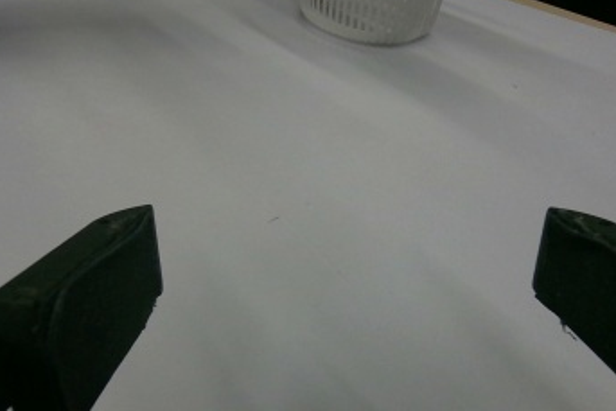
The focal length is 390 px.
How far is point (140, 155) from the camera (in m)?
0.219
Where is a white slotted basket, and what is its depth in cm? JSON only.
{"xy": [381, 11], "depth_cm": 30.2}
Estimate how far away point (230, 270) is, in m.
0.169
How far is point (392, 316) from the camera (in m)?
0.156
